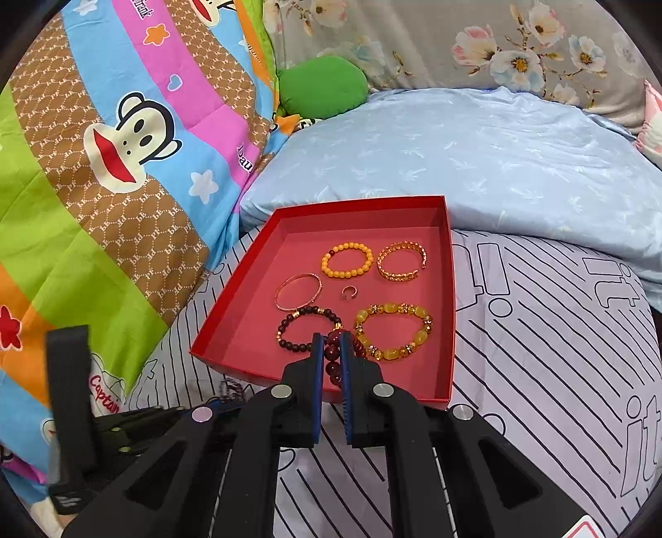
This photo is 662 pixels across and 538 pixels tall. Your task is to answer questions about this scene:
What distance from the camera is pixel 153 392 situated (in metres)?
0.256

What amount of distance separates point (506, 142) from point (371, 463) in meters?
0.561

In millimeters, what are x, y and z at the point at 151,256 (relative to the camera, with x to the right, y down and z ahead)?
(-282, -35, 327)

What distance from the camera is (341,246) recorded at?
332 mm

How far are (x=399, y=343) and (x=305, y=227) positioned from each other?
227 mm

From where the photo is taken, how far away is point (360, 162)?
1.399 feet

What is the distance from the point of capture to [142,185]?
0.310 meters

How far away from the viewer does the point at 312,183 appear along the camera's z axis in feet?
1.354

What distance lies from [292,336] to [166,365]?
0.196 m

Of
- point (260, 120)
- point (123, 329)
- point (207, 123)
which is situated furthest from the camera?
point (260, 120)

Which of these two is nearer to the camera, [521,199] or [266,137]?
[521,199]

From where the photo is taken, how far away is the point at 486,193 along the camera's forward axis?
0.939 feet

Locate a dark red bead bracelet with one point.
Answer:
[333,355]

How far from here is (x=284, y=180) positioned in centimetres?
46.3

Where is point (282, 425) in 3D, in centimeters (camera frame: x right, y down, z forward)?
(-1.5, 4.4, 6.7)

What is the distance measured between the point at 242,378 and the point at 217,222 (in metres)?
0.300

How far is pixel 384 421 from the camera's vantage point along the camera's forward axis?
70 millimetres
